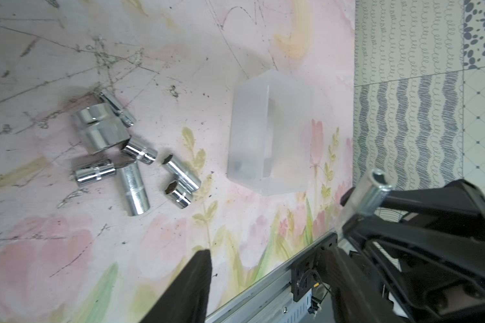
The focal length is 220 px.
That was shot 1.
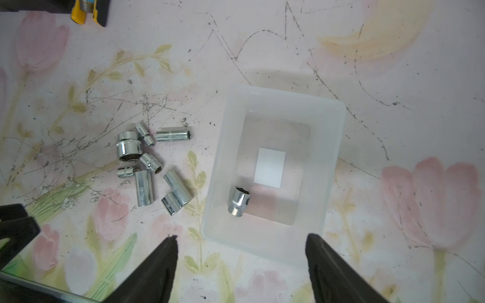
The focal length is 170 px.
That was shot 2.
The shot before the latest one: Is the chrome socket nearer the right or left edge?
left
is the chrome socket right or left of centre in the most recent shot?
left
